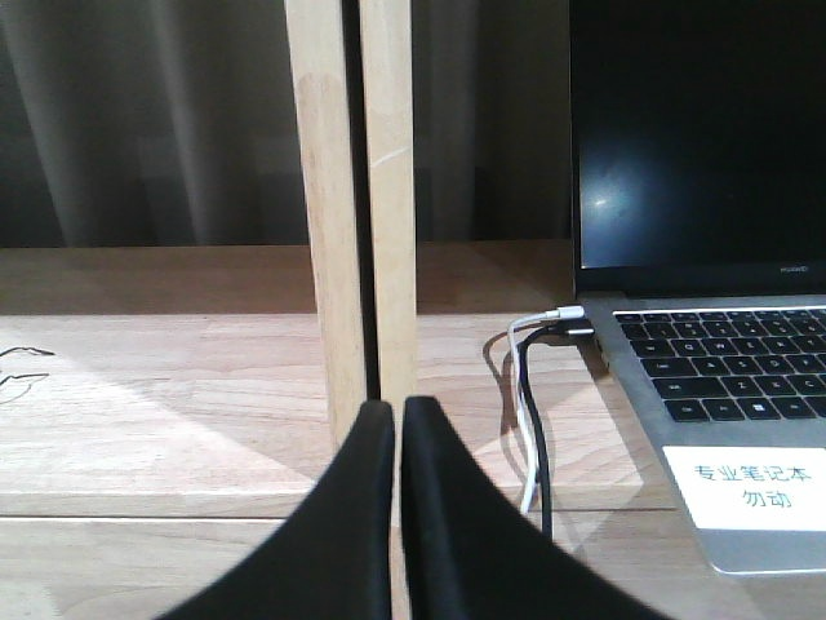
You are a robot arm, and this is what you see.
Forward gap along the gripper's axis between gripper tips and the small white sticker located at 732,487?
Roughly 14.5 cm ahead of the tips.

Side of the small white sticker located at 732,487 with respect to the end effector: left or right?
Right.

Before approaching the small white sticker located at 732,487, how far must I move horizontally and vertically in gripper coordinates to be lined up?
You'd move 16.0 cm right and 13.0 cm down.

